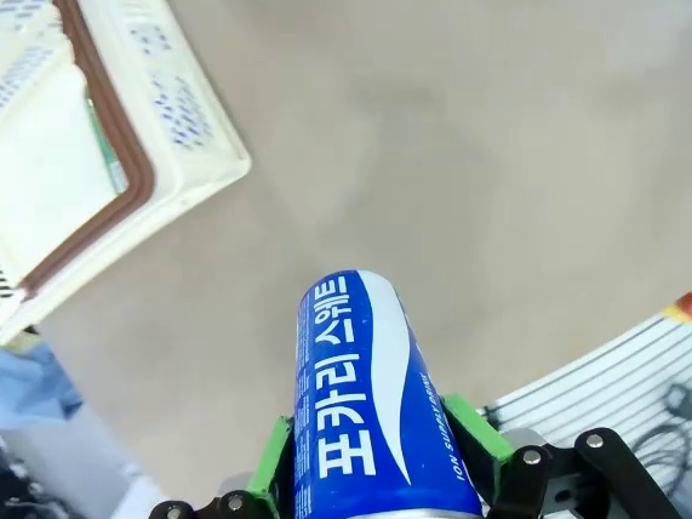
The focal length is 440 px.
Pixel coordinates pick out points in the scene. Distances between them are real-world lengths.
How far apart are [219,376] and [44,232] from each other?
0.267 meters

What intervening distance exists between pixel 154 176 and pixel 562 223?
37.5 centimetres

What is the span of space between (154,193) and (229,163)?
148 mm

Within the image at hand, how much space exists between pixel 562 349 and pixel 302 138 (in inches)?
14.19

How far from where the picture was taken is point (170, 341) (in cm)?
45.8

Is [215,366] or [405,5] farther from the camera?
[215,366]

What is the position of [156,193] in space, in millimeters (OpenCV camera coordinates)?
(-99, -35, 215)

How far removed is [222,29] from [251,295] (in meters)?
0.263

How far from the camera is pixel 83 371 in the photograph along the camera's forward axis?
0.477 meters

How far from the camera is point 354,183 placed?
0.404m

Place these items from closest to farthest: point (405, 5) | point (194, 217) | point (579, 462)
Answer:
point (579, 462), point (405, 5), point (194, 217)

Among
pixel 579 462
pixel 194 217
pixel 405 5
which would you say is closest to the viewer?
pixel 579 462

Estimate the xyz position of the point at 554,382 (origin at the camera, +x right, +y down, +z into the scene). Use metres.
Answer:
(0.318, 0.186, 0.600)

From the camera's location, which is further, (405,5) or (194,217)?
(194,217)

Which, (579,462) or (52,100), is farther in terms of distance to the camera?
(52,100)

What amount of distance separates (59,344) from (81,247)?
0.344 meters

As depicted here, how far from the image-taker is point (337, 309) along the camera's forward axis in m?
0.160

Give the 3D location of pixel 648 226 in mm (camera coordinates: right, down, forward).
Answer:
(335, -39, 405)

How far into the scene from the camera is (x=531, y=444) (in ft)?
0.348

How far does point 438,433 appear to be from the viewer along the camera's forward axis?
110 mm

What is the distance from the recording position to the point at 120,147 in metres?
0.204

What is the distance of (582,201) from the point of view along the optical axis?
0.401 meters

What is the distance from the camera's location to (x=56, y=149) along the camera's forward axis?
0.394 meters
